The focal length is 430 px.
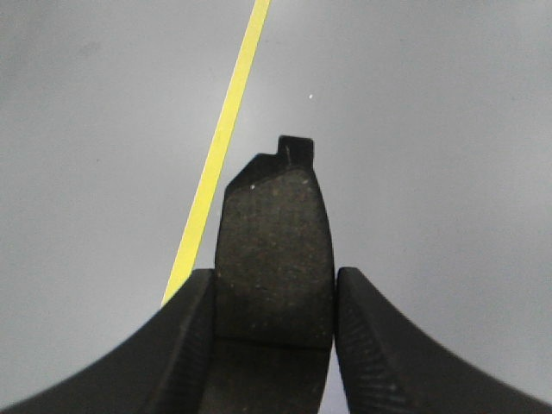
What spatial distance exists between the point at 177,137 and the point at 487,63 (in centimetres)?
99.5

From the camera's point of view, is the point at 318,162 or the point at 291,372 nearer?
the point at 291,372

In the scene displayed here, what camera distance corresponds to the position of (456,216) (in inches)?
44.27

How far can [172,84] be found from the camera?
4.838 feet

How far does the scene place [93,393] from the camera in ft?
0.210

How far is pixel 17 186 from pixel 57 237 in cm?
25.7

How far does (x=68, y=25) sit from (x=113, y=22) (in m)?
0.194

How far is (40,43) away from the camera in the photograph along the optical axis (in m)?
1.673

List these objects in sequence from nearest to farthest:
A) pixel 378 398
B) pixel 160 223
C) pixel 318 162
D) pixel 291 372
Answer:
pixel 378 398 → pixel 291 372 → pixel 318 162 → pixel 160 223

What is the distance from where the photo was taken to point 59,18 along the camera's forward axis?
1.723 metres

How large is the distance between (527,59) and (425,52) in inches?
11.68

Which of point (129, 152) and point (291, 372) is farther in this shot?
point (129, 152)

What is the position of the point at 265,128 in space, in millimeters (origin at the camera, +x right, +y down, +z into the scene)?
(-33, -202, 1341)

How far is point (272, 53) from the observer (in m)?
1.473

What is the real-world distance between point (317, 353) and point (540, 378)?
1071 mm

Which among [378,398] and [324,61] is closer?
[378,398]

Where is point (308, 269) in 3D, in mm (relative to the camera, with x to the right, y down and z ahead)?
(9, 22, 120)

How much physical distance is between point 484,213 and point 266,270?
113.6cm

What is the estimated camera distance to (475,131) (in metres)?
1.223

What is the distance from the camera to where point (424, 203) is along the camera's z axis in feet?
3.776

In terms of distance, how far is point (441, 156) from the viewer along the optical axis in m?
1.206

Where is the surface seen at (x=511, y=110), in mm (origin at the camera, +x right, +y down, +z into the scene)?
(679, -233, 1235)

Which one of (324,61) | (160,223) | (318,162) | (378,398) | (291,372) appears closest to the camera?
(378,398)
